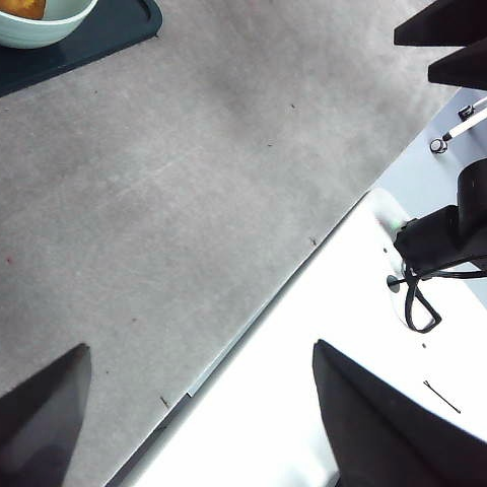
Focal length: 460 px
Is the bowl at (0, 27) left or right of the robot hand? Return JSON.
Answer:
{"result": "left"}
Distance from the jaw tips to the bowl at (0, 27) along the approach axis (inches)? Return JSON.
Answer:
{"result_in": 8.9}
